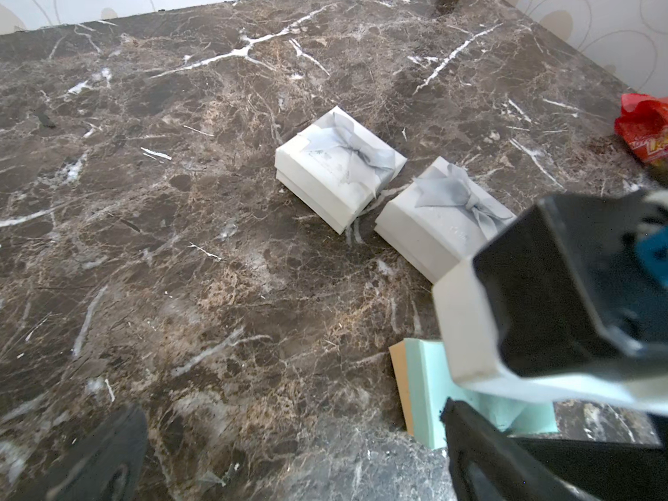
**Question:** need to line up on the box @ (325, 171), how much each way
**Answer:** Correction is 0.9 inches to the right and 1.5 inches up.

**Question:** How far past the fingertips, in the pointing direction, is the box @ (325, 171)?
**Answer:** Looks like 5.9 inches.

